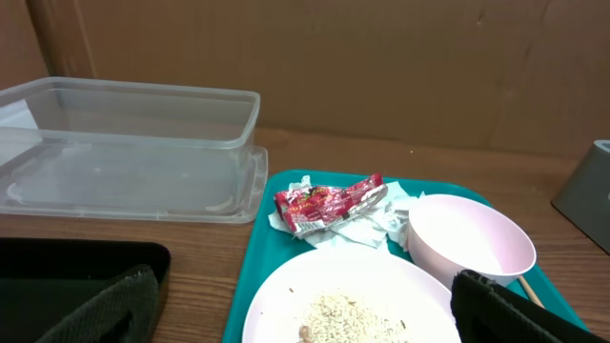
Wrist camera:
Query: Check which of the spot at (x=193, y=230) and the spot at (x=333, y=183) is farther from the camera.
Result: spot at (x=333, y=183)
Query: How far away does the spot at (x=559, y=82) sit from the point where this was shot (centimeters)?
Result: 54.6
Query: Does the camera see the spot at (x=533, y=270) from a shorter distance than the spot at (x=380, y=134)?
Result: yes
Query: Depth reading at the spot at (x=389, y=82) (centimeters)?
Result: 56.1
Query: Report the depth value at the spot at (x=571, y=141). (Unit: centimeters)
Result: 60.2
